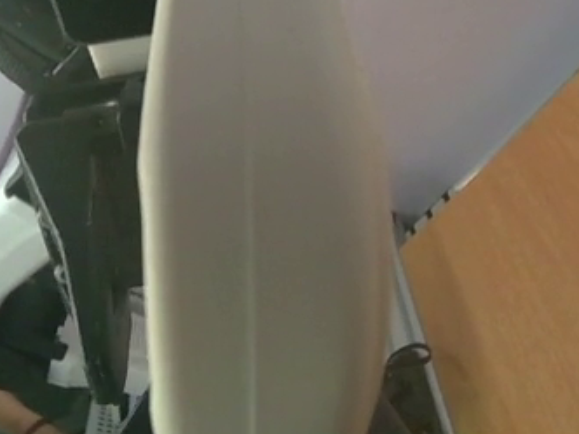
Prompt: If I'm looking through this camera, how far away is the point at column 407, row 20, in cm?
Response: About 71.0 cm from the camera.

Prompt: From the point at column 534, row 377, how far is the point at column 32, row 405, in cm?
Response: Around 39.7 cm, point to point.

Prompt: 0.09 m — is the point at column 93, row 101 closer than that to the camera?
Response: no

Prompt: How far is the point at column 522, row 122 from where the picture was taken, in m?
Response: I'd say 0.797 m.

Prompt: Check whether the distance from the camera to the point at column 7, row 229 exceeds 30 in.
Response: no

